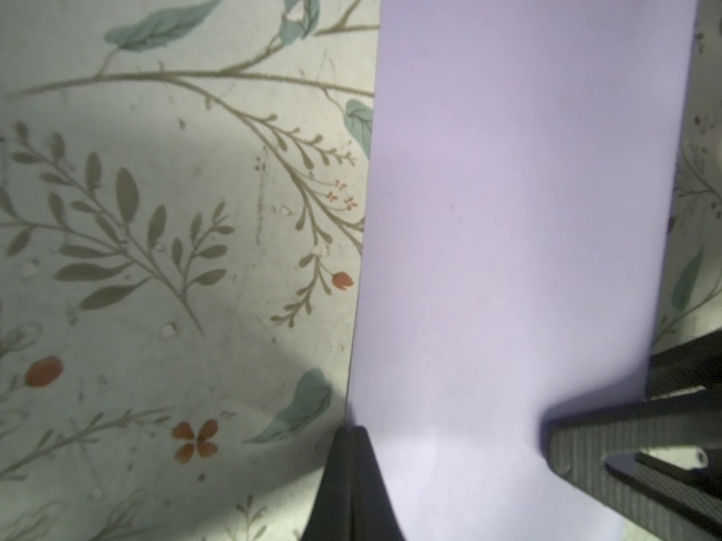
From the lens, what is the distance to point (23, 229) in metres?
0.067

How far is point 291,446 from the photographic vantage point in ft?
0.302

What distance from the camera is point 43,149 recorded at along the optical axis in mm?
67

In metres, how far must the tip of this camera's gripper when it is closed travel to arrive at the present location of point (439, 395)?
0.032

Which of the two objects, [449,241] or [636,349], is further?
[636,349]

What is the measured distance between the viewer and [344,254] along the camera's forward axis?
0.092 metres

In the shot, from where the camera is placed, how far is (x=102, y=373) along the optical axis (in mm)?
75

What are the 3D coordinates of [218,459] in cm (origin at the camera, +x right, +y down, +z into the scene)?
(-4.1, 5.1, 8.5)

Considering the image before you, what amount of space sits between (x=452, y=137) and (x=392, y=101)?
0.021 meters

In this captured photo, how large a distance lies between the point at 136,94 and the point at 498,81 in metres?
0.102

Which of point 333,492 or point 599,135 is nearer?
point 333,492

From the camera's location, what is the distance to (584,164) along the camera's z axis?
0.351 feet

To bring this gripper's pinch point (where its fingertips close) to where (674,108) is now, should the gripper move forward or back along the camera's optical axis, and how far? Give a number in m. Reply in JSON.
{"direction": "forward", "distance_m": 0.021}

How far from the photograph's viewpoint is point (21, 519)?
0.238ft

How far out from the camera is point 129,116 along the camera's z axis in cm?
7.2

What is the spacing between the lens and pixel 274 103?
81mm

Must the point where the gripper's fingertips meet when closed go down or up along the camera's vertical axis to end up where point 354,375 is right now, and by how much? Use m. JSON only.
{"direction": "up", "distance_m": 0.019}

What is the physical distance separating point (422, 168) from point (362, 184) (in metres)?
0.019

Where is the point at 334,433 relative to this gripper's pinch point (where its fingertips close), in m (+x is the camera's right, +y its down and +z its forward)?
(-0.005, -0.001, 0.001)

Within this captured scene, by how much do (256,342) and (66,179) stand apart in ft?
0.193

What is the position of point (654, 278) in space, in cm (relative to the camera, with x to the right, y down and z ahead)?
(11.2, 0.3, 12.1)

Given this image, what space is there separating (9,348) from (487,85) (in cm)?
14.4

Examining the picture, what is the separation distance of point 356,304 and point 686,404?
0.328ft

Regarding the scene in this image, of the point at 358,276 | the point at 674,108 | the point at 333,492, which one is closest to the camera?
the point at 333,492

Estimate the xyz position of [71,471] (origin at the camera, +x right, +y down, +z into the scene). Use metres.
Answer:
(-0.075, 0.049, 0.075)

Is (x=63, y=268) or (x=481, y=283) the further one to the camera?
(x=481, y=283)

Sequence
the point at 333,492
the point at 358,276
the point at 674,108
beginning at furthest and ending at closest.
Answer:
the point at 674,108, the point at 358,276, the point at 333,492
